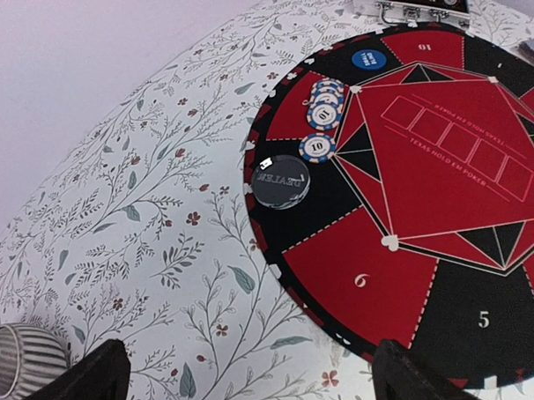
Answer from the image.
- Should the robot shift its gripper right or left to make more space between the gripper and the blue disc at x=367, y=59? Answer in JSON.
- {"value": "left"}
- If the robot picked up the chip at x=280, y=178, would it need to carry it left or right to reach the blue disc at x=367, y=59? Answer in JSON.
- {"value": "right"}
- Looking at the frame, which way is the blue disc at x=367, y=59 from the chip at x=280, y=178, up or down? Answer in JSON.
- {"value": "up"}
